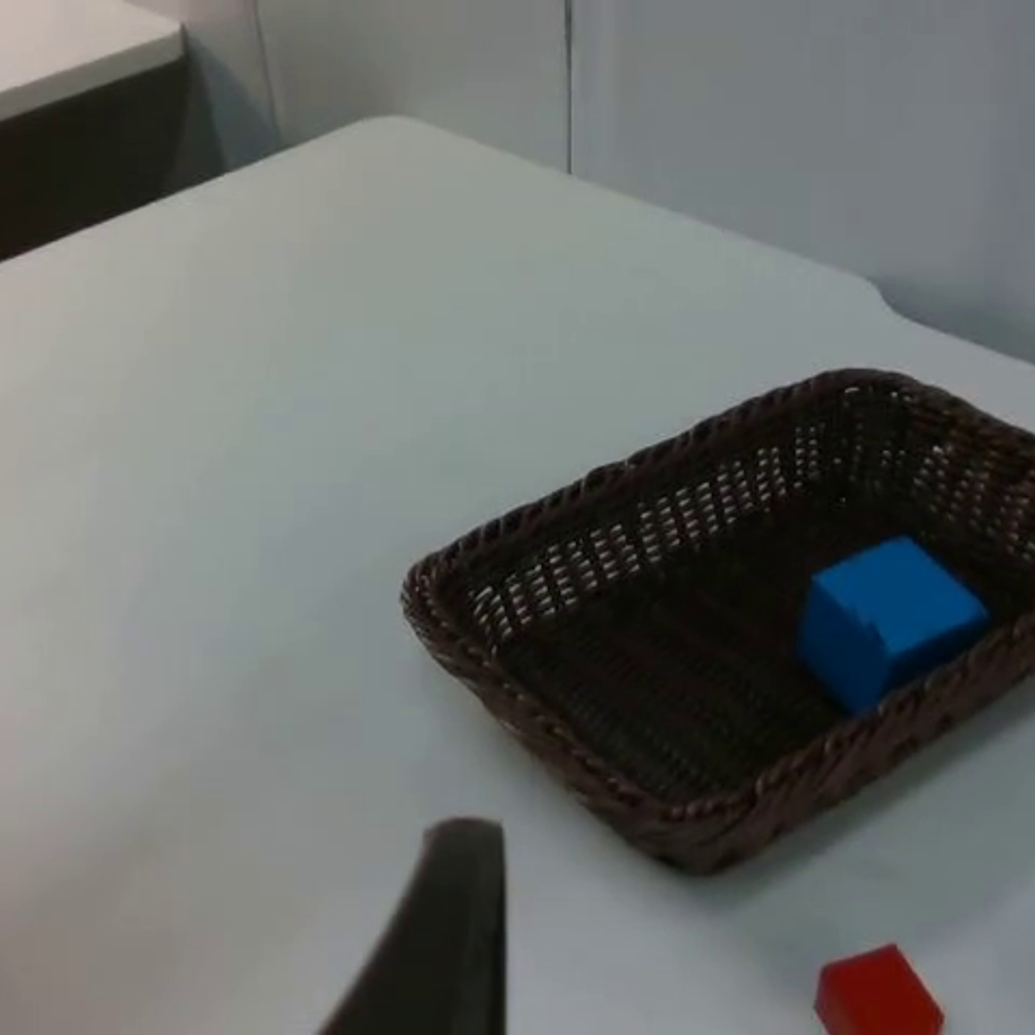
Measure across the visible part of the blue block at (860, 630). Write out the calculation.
True size ≈ 7.0 cm
Edge pixels: (807, 664), (952, 573)
Size in pixels = √((952 - 807)² + (664 - 573)²) = 171 px
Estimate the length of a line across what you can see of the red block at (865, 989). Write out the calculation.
True size ≈ 3.5 cm
Edge pixels: (818, 989), (926, 989)
Size in pixels = 926 - 818 = 108 px
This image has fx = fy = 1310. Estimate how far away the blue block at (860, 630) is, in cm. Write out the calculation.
Depth = focal length × true size / size in pixels = 1310 × 7.0 / 171 = 53.6 cm
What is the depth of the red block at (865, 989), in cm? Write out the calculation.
Depth = focal length × true size / size in pixels = 1310 × 3.5 / 108 = 42.5 cm
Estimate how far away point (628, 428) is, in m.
0.753
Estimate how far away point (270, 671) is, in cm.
61.3
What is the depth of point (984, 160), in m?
0.770
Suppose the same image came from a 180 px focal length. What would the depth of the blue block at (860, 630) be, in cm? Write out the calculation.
Depth = focal length × true size / size in pixels = 180 × 7.0 / 171 = 7.4 cm
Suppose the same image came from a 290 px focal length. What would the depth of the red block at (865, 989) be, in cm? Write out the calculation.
Depth = focal length × true size / size in pixels = 290 × 3.5 / 108 = 9.4 cm
